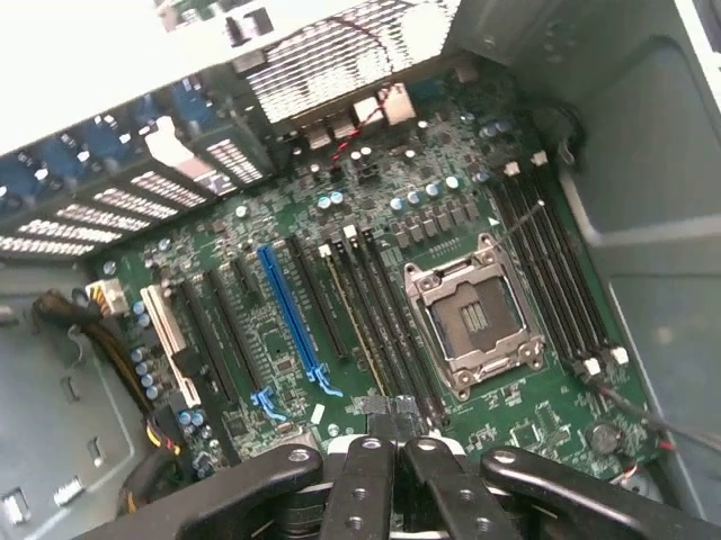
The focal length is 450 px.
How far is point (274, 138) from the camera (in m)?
0.287
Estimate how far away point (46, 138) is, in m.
0.162
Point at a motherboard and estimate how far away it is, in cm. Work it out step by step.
Position in the image: (411, 261)
Endpoints: (177, 417), (583, 247)
Apparent size = sqrt((583 - 177)**2 + (417 - 247)**2) = 440 px
Actual size ~ 30.7 cm
Distance = focal length * actual size / apparent size = 450 * 30.7 / 440 = 31.4 cm
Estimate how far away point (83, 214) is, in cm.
23.1
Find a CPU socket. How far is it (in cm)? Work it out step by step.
Position in the image: (471, 308)
Endpoints: (452, 262), (498, 374)
Apparent size = sqrt((498 - 452)**2 + (374 - 262)**2) = 121 px
Actual size ~ 8.3 cm
Distance = focal length * actual size / apparent size = 450 * 8.3 / 121 = 30.9 cm
